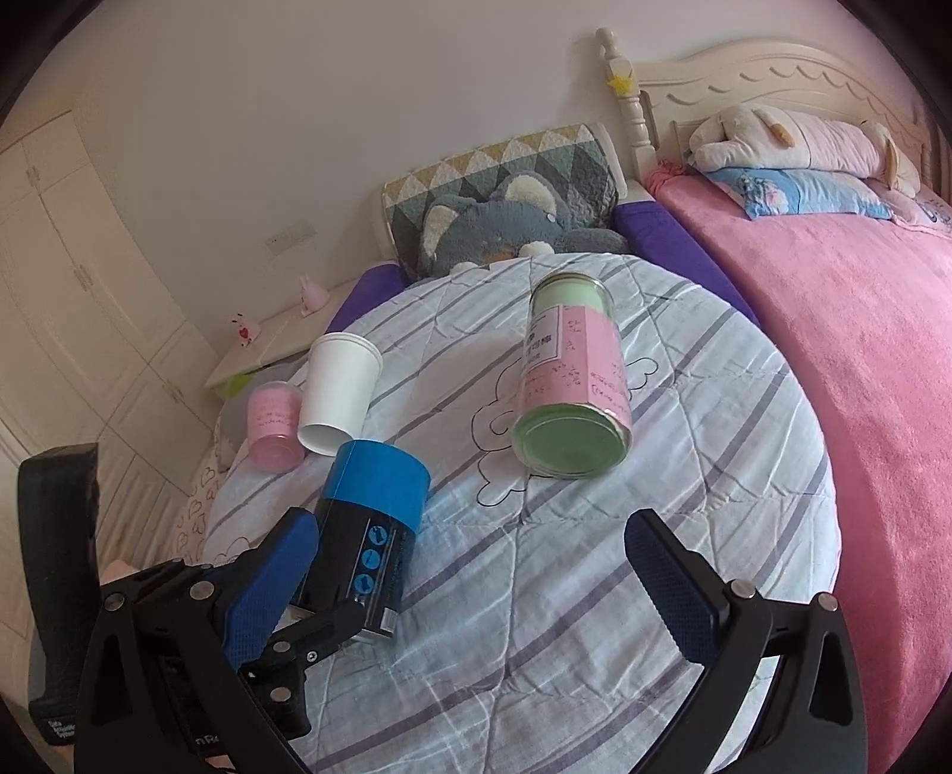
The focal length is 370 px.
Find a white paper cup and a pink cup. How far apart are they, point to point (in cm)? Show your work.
White paper cup: at (345, 367), depth ~ 29.9 cm
Pink cup: at (275, 450), depth ~ 29.4 cm
Offset in the image plane ~ 9.9 cm
Depth offset = 29.9 - 29.4 = 0.5 cm
Straight-line distance = sqrt(offset in the image plane**2 + depth offset**2) = sqrt(9.9**2 + 0.5**2) = 9.9 cm
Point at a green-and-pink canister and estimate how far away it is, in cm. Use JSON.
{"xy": [573, 425], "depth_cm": 17.5}
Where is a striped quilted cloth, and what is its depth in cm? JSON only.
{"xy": [530, 654], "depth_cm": 14.8}
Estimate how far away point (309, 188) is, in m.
1.07
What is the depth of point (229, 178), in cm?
101.2
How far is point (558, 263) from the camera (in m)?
0.39
